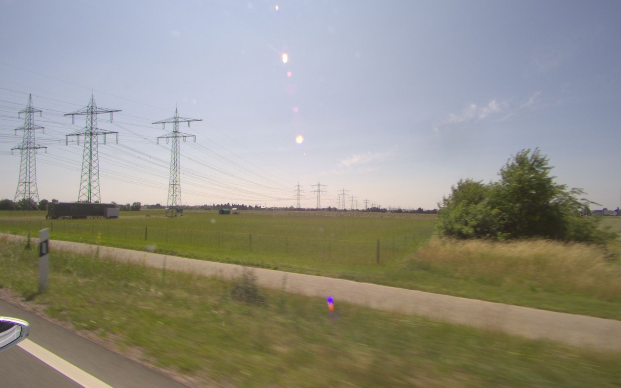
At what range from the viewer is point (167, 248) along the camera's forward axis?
1816cm

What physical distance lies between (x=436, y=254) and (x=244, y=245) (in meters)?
11.4

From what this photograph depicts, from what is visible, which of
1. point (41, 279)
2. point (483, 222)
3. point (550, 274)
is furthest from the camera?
point (483, 222)

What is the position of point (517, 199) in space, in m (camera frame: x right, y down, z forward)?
(13.35, -0.01, 20.56)

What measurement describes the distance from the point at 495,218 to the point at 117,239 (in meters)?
27.2

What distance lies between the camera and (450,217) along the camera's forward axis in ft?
68.6

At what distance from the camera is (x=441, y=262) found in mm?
14625

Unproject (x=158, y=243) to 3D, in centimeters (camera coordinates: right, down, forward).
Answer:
(-1035, 285, 2164)

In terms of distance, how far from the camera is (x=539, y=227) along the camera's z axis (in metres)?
19.7

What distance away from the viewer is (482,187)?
2404cm

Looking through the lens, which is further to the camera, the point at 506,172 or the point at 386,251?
the point at 506,172

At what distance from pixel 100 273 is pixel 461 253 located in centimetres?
1515

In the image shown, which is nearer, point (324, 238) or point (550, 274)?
point (550, 274)

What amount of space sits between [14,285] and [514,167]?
24.7 metres

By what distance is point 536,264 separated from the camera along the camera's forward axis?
14.1 meters

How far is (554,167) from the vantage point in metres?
20.0

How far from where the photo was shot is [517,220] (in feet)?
71.3

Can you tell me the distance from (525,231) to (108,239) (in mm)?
29045

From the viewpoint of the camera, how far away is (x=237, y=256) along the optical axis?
16593 millimetres

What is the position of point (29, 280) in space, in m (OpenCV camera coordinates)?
(-5.48, 1.51, 6.18)

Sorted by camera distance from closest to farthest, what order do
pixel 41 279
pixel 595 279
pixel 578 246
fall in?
pixel 41 279 → pixel 595 279 → pixel 578 246

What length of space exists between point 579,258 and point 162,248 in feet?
68.3

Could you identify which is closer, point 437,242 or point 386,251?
point 437,242
